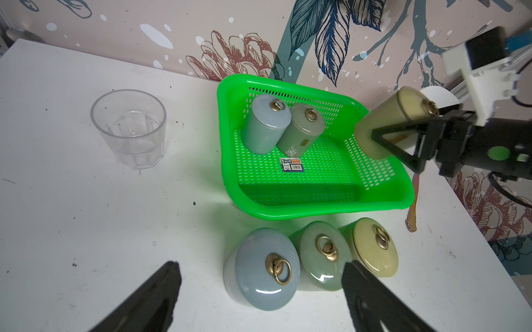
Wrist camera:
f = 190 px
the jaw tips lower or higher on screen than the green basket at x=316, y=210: lower
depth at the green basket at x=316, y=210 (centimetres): 26.1
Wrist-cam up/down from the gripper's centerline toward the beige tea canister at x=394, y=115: up
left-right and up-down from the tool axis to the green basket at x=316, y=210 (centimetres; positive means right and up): (7.5, -8.6)
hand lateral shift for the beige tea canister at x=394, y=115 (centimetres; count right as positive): 18.6
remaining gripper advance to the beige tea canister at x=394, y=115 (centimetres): 19.9
